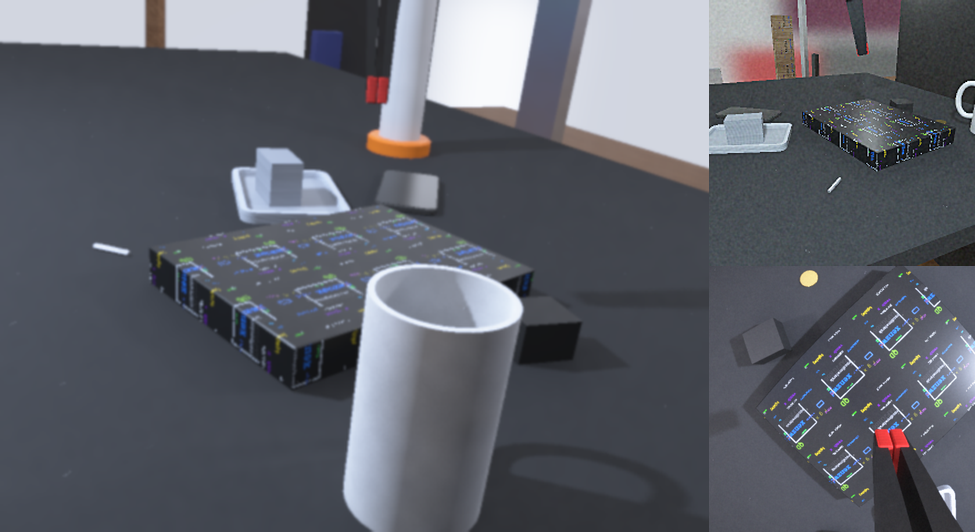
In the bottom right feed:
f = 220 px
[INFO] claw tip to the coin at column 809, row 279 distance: 23.1 cm.
